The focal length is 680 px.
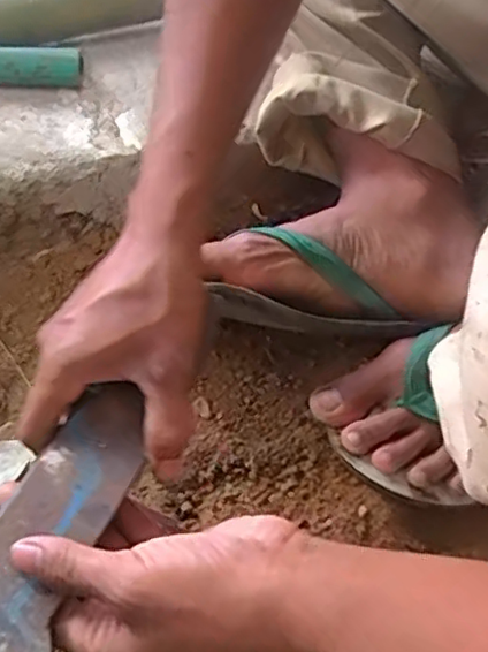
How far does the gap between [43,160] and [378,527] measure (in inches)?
14.19

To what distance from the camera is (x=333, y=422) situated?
50.3cm

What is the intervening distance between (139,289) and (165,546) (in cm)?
12.4

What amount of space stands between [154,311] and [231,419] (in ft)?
0.624

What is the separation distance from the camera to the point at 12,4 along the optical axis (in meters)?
0.590

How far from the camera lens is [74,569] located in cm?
30.9

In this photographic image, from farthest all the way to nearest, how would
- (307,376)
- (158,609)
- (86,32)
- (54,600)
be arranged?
(86,32) → (307,376) → (54,600) → (158,609)

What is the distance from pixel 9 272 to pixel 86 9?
27.6cm

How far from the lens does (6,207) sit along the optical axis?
0.521 metres

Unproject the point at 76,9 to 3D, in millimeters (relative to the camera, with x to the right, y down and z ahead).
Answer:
(-163, -310, 624)

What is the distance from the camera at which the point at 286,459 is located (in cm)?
50.4

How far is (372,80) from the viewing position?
0.517 m

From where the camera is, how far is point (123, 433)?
0.364 meters

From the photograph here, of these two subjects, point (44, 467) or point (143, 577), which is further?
point (44, 467)

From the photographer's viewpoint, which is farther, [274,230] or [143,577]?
[274,230]

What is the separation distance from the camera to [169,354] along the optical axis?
351 millimetres

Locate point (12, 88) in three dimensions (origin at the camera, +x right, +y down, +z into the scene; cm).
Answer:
(-20.8, -21.4, 57.0)

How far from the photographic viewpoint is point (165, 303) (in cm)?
35.1

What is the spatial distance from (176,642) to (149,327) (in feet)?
0.466

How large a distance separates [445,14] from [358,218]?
0.146 meters

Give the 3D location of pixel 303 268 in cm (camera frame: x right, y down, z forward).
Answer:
(3.8, -4.2, 49.2)

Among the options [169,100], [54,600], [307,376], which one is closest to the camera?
[54,600]
